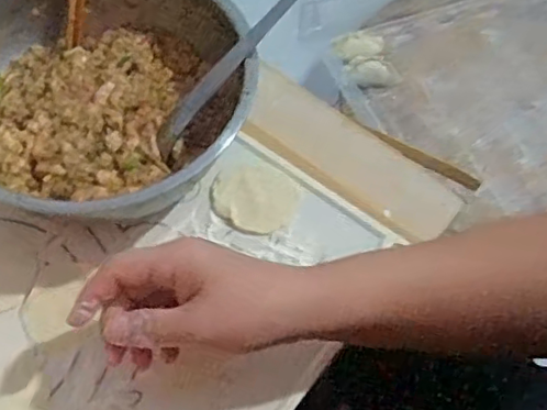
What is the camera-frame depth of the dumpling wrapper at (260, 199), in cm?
51.0
